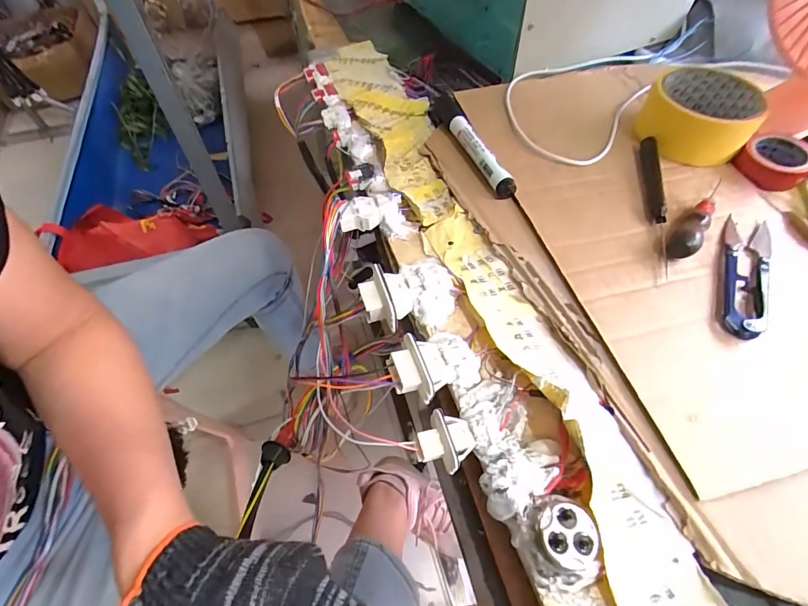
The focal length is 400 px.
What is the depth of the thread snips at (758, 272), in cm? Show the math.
Opposite edges: (757, 223), (753, 339)
True size parallel to the image plane ~ 8.0 cm
Size in the image = sqrt((757 - 753)**2 + (339 - 223)**2) = 116 px
Depth = focal length * true size / size in the image = 400 * 8.0 / 116 = 27.6 cm
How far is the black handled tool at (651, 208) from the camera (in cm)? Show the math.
Opposite edges: (644, 138), (667, 279)
True size parallel to the image plane ~ 11.3 cm
Size in the image = sqrt((667 - 644)**2 + (279 - 138)**2) = 143 px
Depth = focal length * true size / size in the image = 400 * 11.3 / 143 = 31.6 cm
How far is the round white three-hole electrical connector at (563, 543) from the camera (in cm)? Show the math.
Opposite edges: (565, 497), (565, 591)
True size parallel to the image plane ~ 4.4 cm
Size in the image = 591 - 497 = 94 px
Depth = focal length * true size / size in the image = 400 * 4.4 / 94 = 18.7 cm
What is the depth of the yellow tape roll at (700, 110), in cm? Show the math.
Opposite edges: (637, 116), (766, 116)
True size parallel to the image plane ~ 11.4 cm
Size in the image = 766 - 637 = 129 px
Depth = focal length * true size / size in the image = 400 * 11.4 / 129 = 35.3 cm
